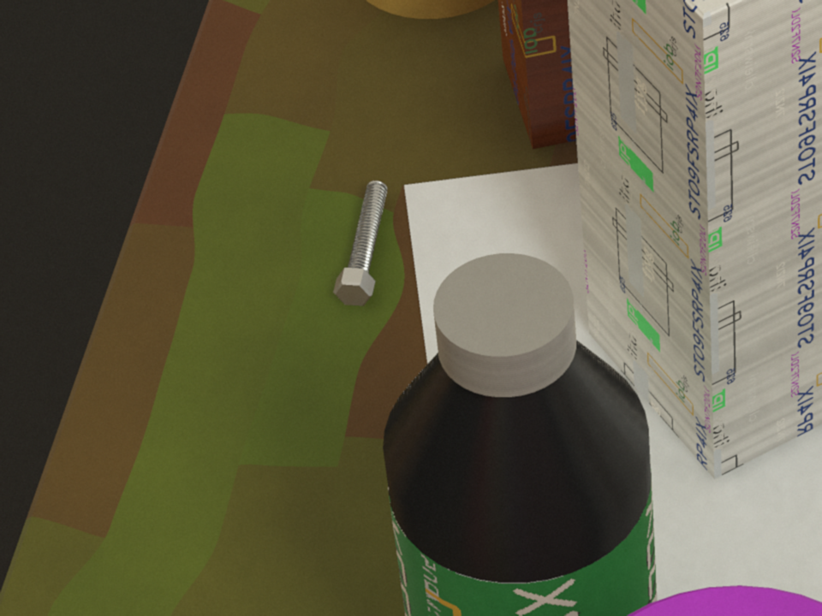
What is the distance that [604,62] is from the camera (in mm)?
807

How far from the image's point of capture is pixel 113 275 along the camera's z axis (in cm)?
93.3

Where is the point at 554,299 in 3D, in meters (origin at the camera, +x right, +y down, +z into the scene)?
(0.031, -0.002, 0.713)

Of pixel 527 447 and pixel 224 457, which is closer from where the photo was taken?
pixel 527 447

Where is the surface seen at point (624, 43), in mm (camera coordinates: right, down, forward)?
(50, -63, 791)

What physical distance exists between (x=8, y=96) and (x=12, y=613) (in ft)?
4.929

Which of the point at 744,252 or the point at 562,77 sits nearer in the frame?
the point at 744,252

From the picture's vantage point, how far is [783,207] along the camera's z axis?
2.637 feet

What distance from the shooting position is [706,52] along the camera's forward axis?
0.752 metres

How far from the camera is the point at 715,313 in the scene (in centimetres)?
81.7

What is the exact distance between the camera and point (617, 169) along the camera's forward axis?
82.9 centimetres

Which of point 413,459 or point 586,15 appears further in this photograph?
point 586,15

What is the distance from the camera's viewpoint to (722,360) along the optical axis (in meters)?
0.830

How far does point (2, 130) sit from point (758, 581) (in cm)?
152.3

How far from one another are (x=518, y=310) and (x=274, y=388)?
7.73 inches

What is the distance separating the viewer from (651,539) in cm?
76.1

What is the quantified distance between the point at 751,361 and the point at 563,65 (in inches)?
5.10
